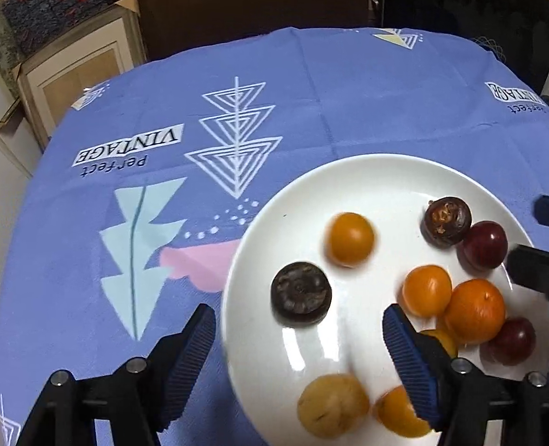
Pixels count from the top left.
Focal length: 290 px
### I need to know which of the point at (159, 17) and the point at (123, 308) is farther from the camera. Reply in plain English.
The point at (159, 17) is farther.

### Which one is less deep in the scene, the point at (540, 186) or the point at (464, 119)? Reply in plain English.
Going with the point at (540, 186).

### Compute the norm of the vector from the point at (320, 341) to the point at (159, 17). Reply in plain English.
Approximately 108.4 centimeters.

### Checking: how far is the point at (253, 271) from my camera right now? Reply in plain English.
It's 19.4 centimeters away.

### how far apart the point at (253, 271) and the point at (464, 119)
Reply in plain English.
Roughly 31.7 centimeters.

### I'm checking: the point at (320, 341) further than 40 centimeters from the camera? Reply YES or NO.
NO

### What is the depth value of the point at (452, 246)? Reply in plain English.
It's 20.3 centimeters away.

